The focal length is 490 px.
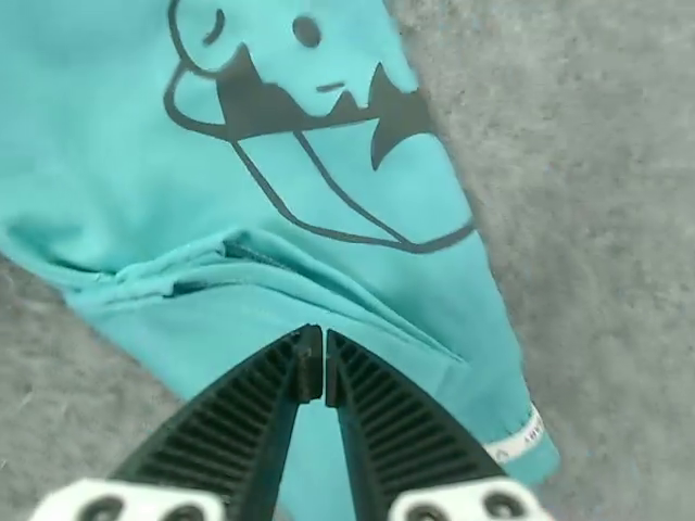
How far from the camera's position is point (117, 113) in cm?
15.3

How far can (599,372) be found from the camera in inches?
8.75

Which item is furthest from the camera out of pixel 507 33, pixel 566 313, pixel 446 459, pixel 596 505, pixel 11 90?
pixel 596 505

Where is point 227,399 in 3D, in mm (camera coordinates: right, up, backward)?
(-26, -28, -99)

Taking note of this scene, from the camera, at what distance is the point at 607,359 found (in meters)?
0.22

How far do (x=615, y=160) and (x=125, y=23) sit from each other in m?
0.18

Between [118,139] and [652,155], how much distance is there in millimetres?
195

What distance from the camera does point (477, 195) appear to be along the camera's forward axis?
0.614ft

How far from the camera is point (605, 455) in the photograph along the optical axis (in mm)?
237

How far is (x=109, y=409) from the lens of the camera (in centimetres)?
18.8

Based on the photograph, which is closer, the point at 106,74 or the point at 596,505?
the point at 106,74

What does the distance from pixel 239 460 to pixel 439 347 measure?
112 millimetres

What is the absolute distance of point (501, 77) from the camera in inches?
6.89

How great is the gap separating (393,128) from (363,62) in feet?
0.08

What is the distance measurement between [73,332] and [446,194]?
0.14 metres

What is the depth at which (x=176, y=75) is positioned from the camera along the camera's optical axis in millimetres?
156

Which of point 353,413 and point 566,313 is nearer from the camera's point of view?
point 353,413

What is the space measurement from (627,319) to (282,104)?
0.562ft

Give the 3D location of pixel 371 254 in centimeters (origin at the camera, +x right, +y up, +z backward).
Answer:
(0.5, 0.2, -17.5)

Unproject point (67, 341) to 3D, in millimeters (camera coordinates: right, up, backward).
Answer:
(-105, -29, -178)

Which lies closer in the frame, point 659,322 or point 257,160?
point 257,160

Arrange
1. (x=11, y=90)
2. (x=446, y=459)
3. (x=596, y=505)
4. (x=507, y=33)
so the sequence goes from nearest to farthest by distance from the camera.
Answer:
1. (x=446, y=459)
2. (x=11, y=90)
3. (x=507, y=33)
4. (x=596, y=505)

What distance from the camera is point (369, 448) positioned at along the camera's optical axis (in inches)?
3.51
